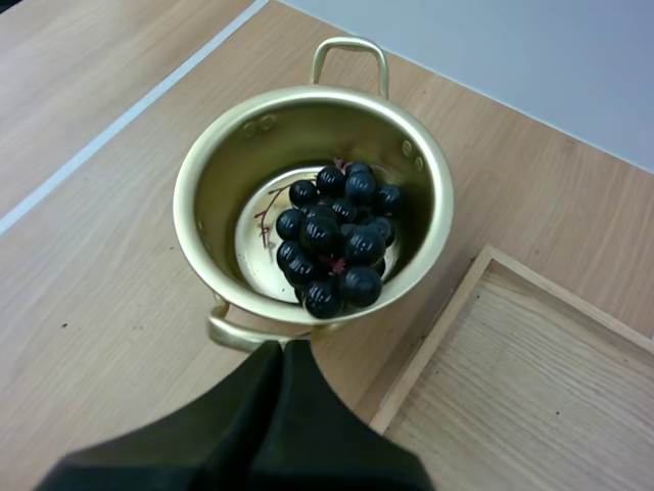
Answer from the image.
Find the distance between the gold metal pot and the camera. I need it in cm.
28.6
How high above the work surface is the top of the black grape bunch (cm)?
9.1
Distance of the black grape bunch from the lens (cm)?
21.0
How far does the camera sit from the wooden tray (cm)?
24.7
